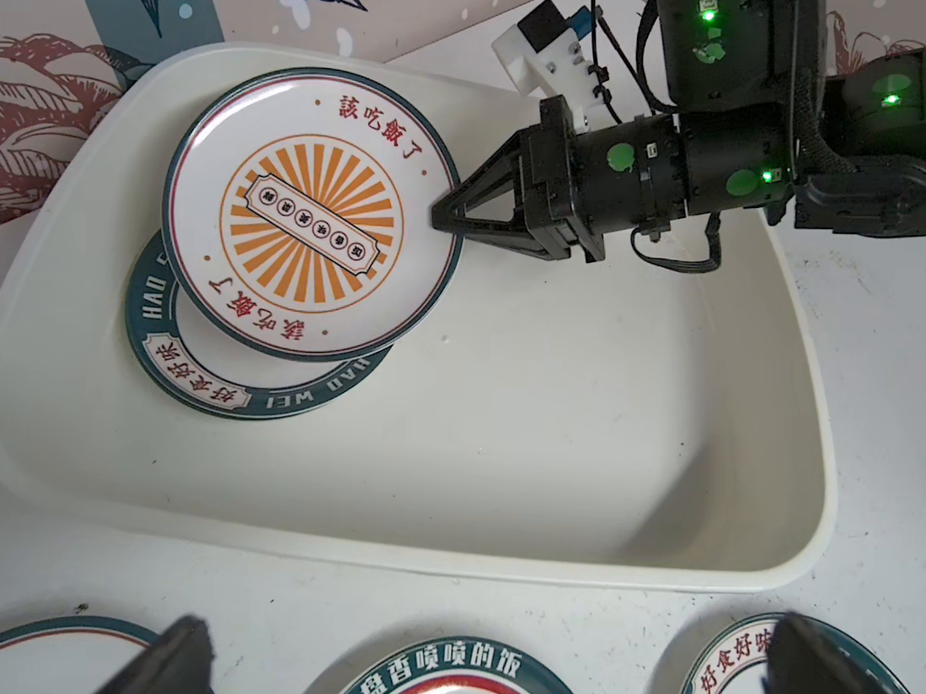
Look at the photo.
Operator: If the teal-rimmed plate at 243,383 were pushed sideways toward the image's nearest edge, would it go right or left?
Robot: Left.
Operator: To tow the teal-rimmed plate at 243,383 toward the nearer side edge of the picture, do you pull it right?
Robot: No.
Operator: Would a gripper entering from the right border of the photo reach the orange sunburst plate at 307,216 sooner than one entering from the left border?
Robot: No.
